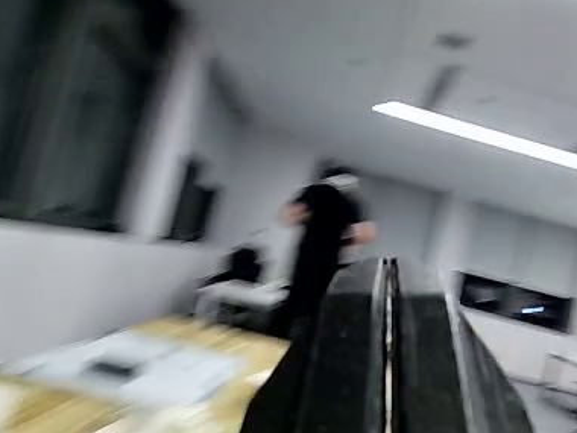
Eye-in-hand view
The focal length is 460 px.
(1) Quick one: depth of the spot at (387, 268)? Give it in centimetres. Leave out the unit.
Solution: 8
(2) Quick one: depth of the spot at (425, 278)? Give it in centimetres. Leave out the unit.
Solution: 8
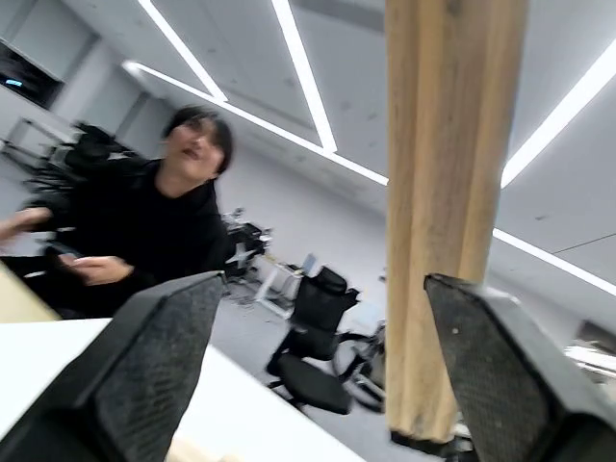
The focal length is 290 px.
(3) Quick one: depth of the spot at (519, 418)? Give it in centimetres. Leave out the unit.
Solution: 5
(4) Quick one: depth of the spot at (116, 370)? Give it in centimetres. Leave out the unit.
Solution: 5
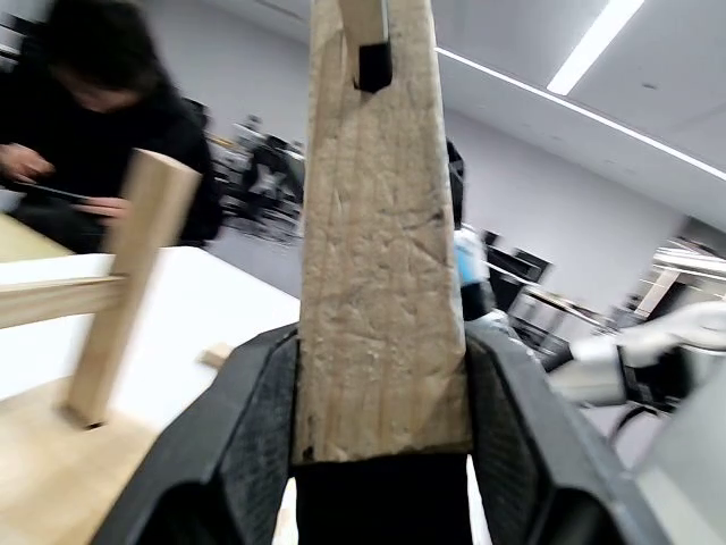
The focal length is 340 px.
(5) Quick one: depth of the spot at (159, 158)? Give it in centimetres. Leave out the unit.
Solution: 25
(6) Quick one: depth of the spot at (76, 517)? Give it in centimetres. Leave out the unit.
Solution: 22
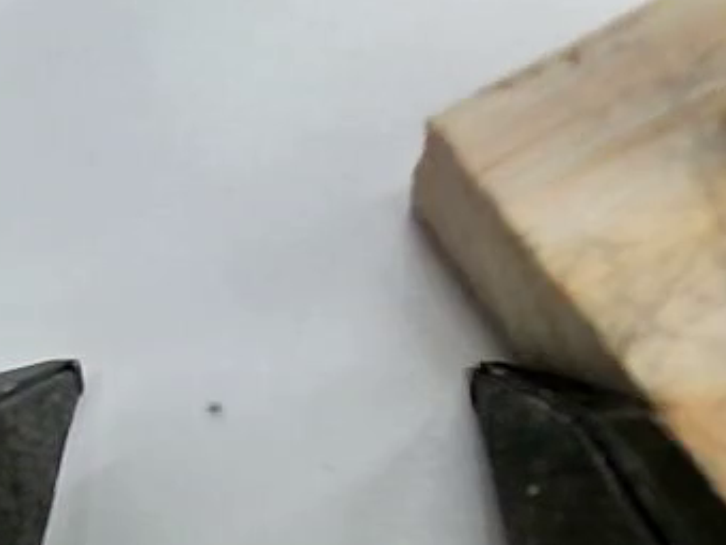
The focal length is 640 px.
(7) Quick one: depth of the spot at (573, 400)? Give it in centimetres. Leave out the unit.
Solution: 8
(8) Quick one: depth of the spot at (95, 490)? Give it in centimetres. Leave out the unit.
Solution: 10
